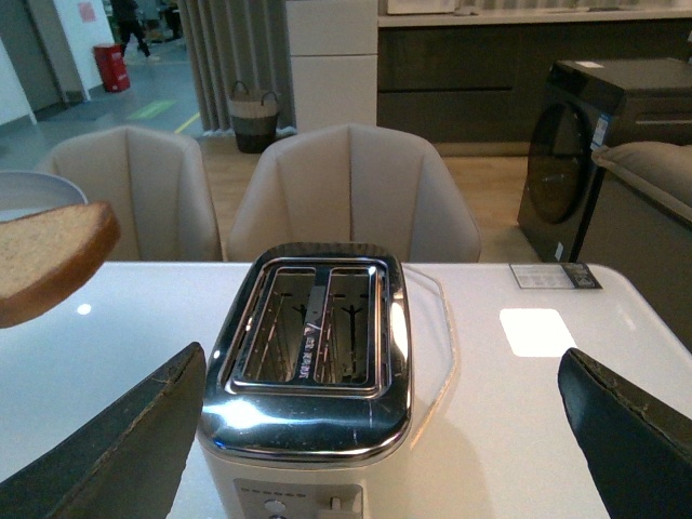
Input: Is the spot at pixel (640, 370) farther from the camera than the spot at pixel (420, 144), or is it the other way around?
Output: The spot at pixel (420, 144)
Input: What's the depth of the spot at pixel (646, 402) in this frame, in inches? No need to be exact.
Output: Approx. 3 inches
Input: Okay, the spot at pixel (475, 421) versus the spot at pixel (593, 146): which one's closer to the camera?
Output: The spot at pixel (475, 421)
